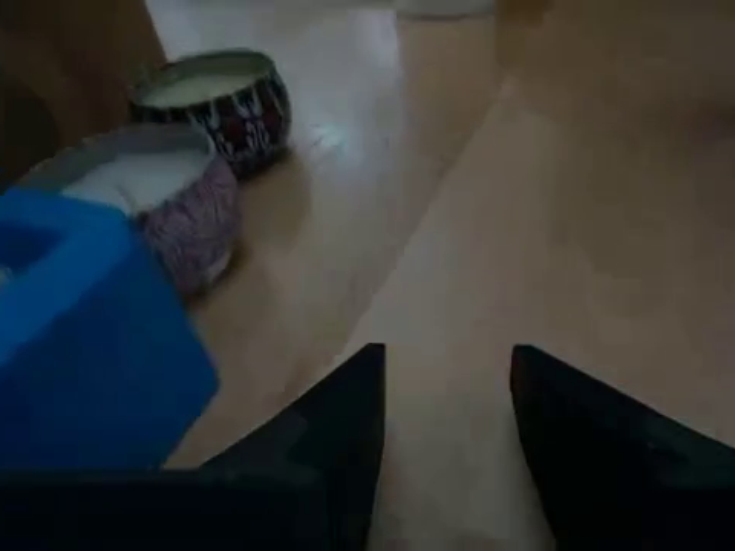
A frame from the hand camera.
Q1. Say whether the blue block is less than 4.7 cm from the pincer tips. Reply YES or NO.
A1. NO

